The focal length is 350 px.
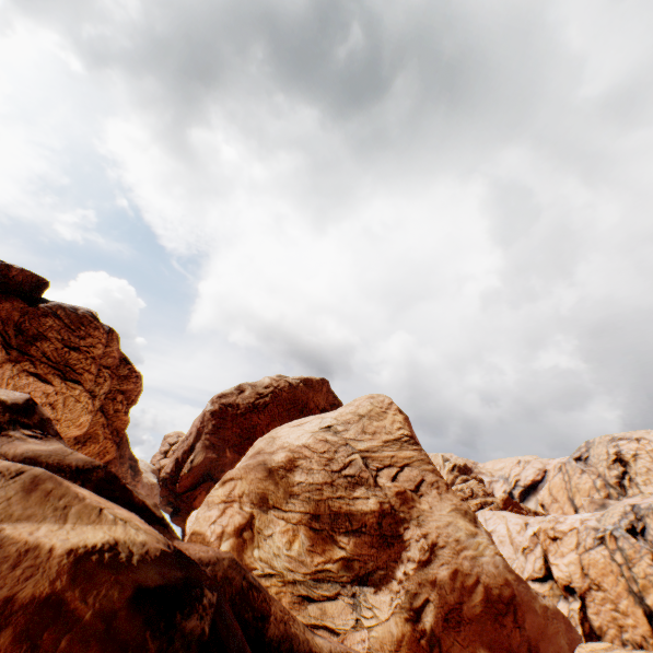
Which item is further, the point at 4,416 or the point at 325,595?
the point at 325,595

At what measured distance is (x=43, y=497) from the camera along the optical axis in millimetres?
2833

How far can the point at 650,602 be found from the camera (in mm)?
32031

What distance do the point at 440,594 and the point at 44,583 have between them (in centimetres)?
2693

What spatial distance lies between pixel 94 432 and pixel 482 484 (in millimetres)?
80075

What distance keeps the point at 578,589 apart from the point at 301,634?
46.8 m

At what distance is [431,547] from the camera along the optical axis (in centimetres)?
2426

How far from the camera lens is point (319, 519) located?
25670 millimetres

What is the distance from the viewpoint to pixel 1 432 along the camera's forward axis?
5.78 meters

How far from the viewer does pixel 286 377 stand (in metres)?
60.4

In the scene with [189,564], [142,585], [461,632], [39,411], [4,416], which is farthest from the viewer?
[461,632]

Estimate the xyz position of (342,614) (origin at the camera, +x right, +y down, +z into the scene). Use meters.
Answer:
(0.98, 17.81, 21.24)

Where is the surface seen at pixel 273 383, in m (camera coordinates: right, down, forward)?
(-8.61, 9.43, 56.42)

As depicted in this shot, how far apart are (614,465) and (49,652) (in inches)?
3846

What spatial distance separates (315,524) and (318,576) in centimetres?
327

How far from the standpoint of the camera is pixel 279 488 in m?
27.6

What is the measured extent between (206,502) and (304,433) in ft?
32.7

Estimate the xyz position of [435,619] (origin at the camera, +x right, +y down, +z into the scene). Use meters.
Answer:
(6.71, 18.16, 21.37)

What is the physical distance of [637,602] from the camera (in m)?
32.8

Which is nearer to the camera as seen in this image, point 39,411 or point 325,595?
point 39,411

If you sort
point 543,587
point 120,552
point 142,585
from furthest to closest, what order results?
point 543,587, point 120,552, point 142,585

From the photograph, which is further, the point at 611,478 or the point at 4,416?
the point at 611,478

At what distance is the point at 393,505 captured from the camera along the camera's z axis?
26.7 metres
